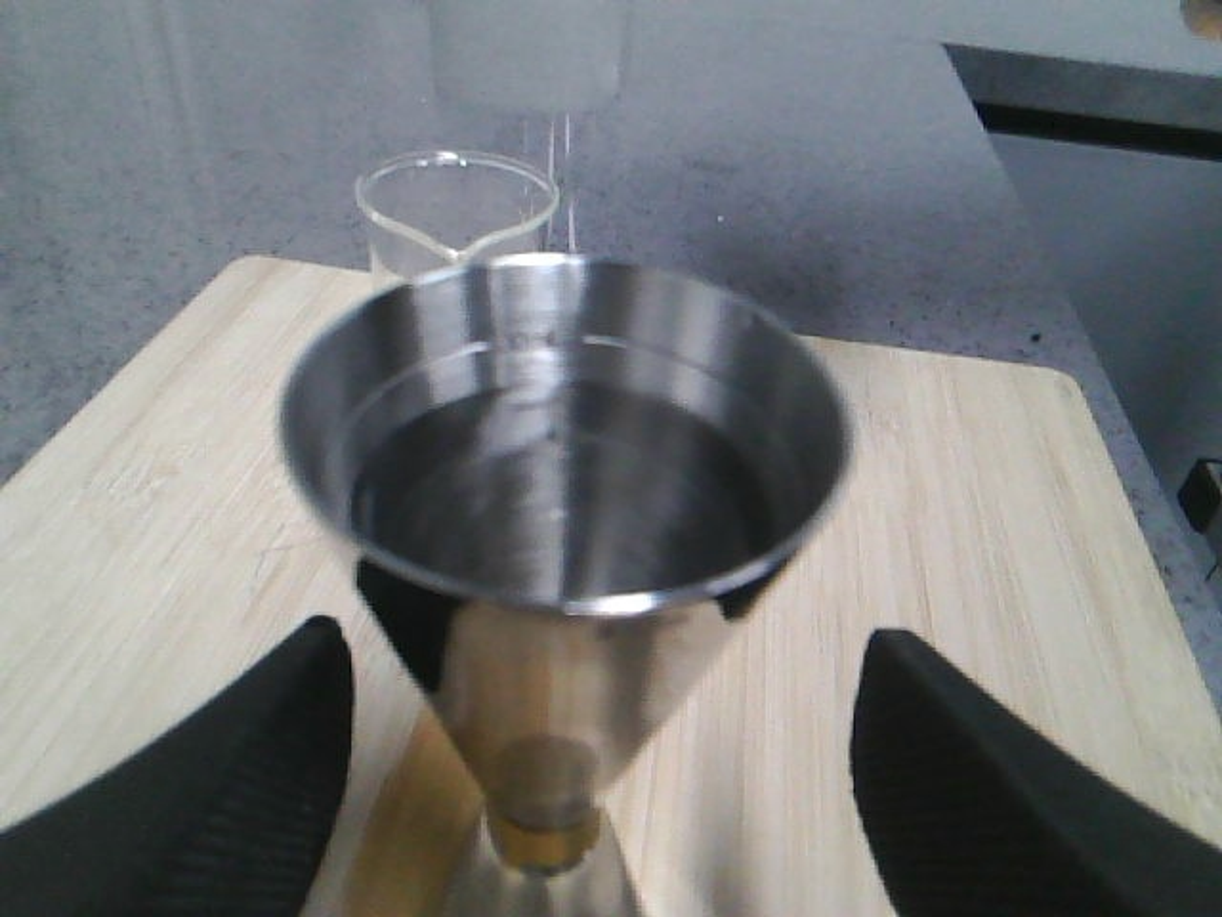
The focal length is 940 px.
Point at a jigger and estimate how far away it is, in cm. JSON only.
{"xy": [566, 459], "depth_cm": 10.7}
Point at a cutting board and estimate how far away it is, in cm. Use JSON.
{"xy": [163, 553], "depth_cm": 21.2}
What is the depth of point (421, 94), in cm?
50.5
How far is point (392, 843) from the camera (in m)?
0.165
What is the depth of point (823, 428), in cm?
8.6
